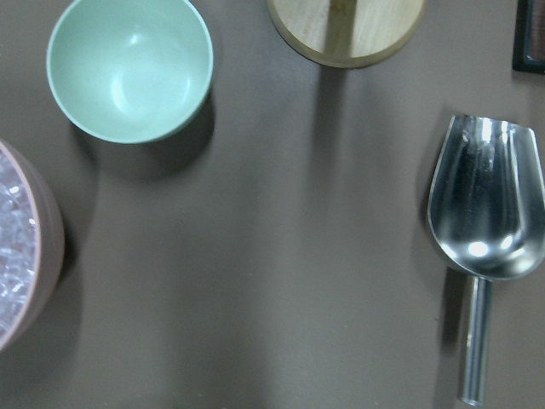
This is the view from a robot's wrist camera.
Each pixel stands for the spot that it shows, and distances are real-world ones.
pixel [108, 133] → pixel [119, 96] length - 5.1 cm
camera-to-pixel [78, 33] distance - 33.1 cm
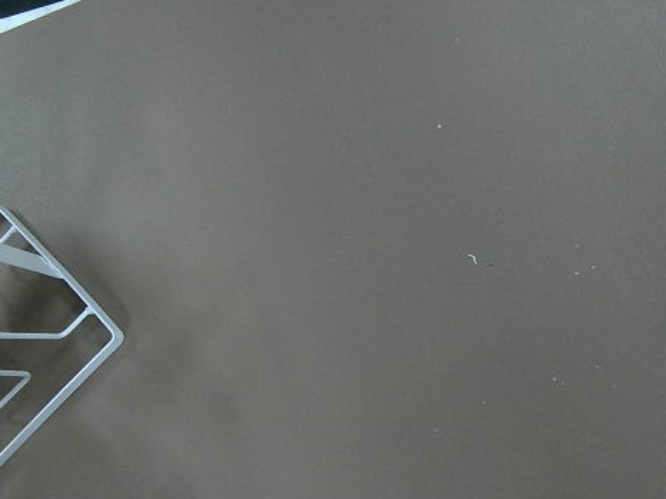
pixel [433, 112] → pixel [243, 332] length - 18.5 cm
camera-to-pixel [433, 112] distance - 43.0 cm
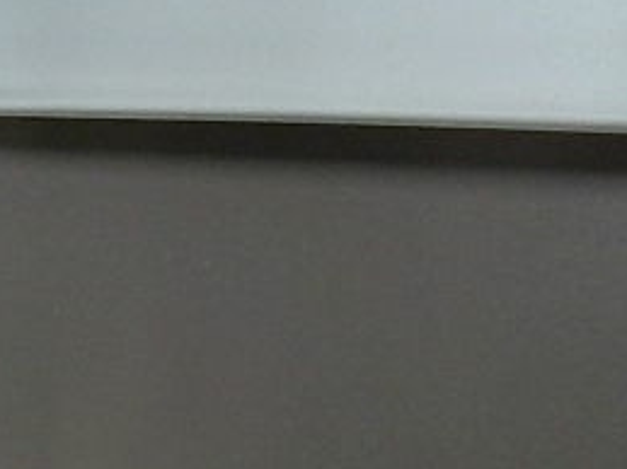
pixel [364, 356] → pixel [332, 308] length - 1.6 cm
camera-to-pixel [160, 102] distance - 31.7 cm
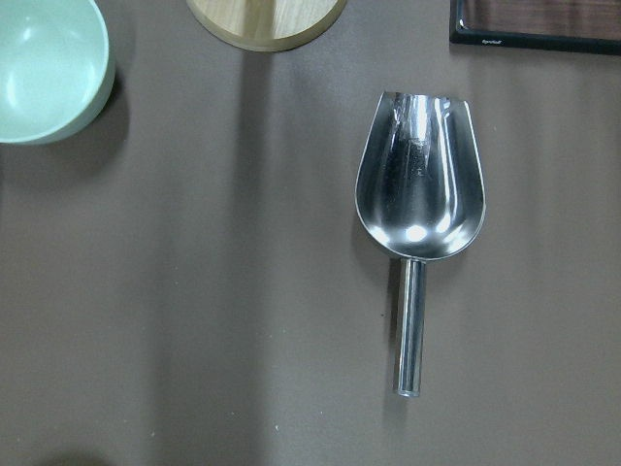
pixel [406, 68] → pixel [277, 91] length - 11.1 cm
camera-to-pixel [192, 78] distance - 38.0 cm
